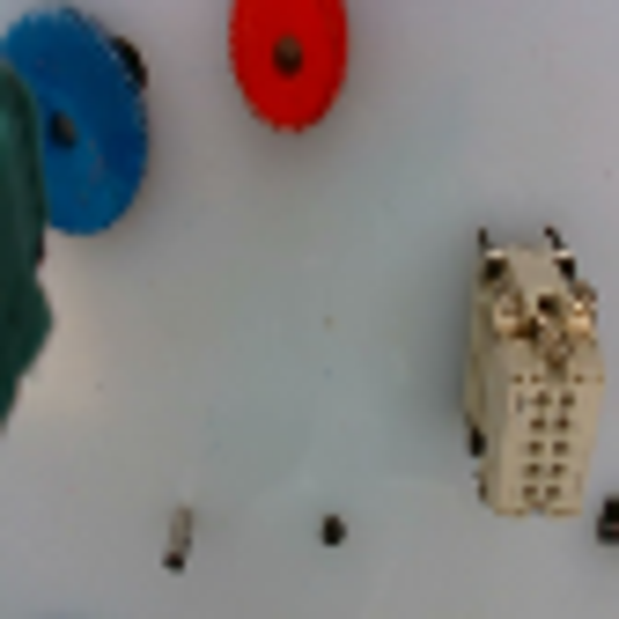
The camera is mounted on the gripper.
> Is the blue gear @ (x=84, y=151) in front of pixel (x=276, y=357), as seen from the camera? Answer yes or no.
yes
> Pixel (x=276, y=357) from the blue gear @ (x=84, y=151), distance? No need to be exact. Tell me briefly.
From pixel (x=276, y=357) to the blue gear @ (x=84, y=151) it is 16 cm.
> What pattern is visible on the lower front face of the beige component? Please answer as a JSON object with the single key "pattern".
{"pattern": "two columns of small dark holes"}
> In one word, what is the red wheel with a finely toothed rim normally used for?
Transmission
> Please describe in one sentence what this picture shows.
The picture shows a blue gear, a red gear, a beige block-like component and a few small parts on a pale surface, with a green object intruding at the left edge.
